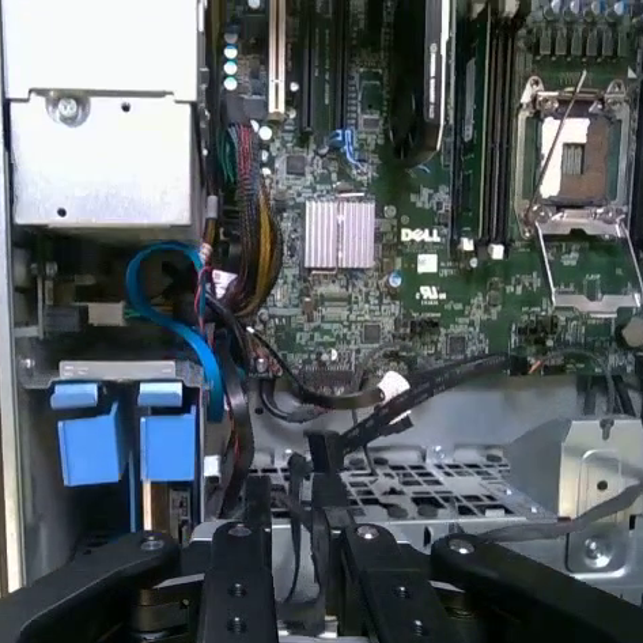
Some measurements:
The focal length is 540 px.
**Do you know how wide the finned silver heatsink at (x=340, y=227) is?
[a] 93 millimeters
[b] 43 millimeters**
b

